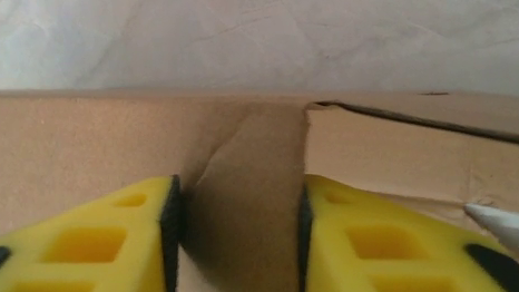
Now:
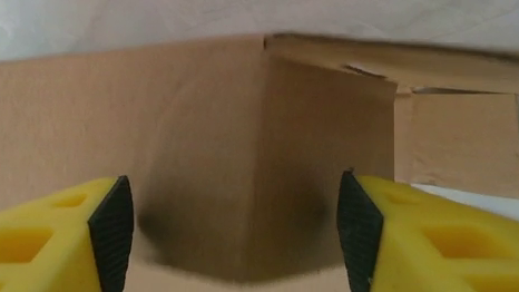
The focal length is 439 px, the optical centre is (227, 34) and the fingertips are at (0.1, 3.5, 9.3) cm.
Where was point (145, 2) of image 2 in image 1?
[180, 2]
